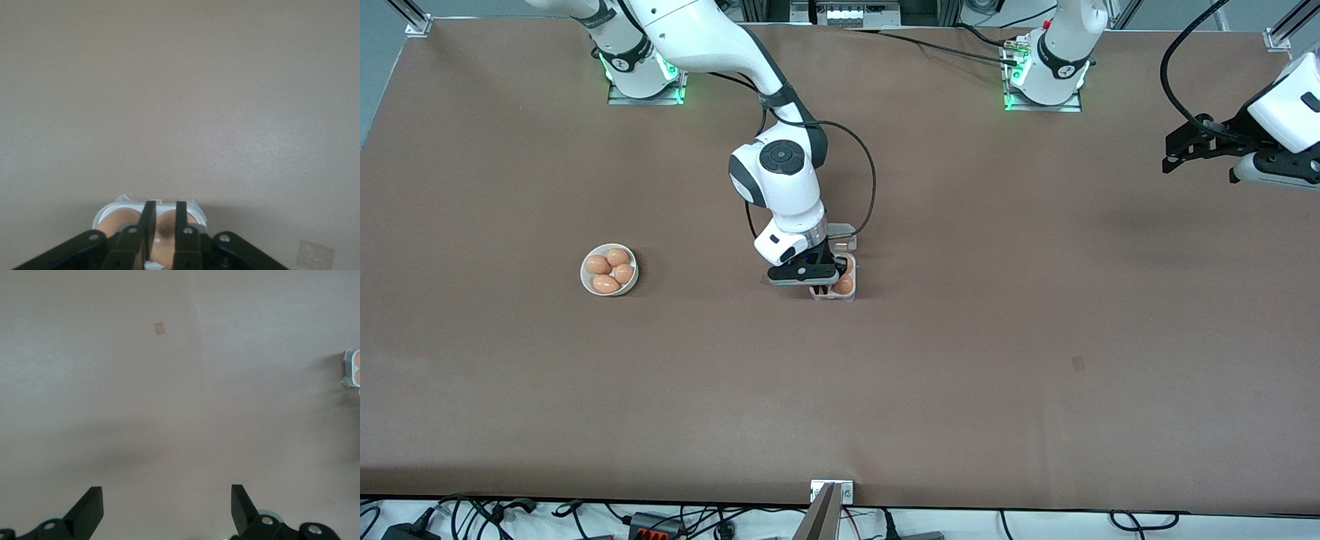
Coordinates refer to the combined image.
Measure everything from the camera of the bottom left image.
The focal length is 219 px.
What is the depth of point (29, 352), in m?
0.561
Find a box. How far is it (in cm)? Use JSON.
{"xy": [351, 368], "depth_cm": 56.3}
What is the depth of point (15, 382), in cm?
57.3
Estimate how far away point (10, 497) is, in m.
0.623
